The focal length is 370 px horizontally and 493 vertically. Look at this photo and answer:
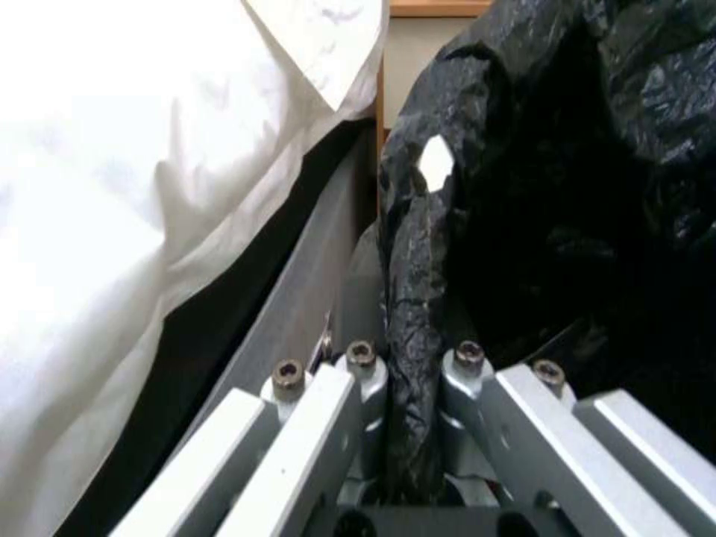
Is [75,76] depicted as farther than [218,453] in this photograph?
Yes

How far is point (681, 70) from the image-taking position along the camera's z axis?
138 mm

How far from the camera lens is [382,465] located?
4.22 inches

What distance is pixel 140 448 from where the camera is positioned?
324 millimetres

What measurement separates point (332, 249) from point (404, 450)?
1.938ft

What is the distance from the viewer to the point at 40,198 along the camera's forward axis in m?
0.172

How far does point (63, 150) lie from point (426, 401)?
19.8cm

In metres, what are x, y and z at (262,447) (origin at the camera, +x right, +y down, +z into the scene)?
(-0.023, 0.033, 0.089)

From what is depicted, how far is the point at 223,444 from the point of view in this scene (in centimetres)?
8.0

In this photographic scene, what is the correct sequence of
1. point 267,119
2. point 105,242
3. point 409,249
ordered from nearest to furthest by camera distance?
point 409,249, point 105,242, point 267,119

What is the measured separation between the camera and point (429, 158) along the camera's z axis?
0.126 m

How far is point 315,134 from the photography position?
1.666 feet

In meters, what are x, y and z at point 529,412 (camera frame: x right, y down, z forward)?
(0.038, 0.024, 0.081)

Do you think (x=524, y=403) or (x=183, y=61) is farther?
(x=183, y=61)

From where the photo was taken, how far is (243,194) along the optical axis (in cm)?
33.2

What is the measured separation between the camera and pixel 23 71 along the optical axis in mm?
167

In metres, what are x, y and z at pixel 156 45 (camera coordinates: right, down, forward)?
(-0.127, -0.105, 0.227)

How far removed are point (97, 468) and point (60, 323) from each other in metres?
0.089

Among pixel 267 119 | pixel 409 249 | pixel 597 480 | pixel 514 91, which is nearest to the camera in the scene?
pixel 597 480

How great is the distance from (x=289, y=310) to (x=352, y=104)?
24.2 centimetres

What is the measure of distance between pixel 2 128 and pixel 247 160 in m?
0.176

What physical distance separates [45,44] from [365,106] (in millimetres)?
600

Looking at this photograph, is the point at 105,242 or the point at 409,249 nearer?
the point at 409,249
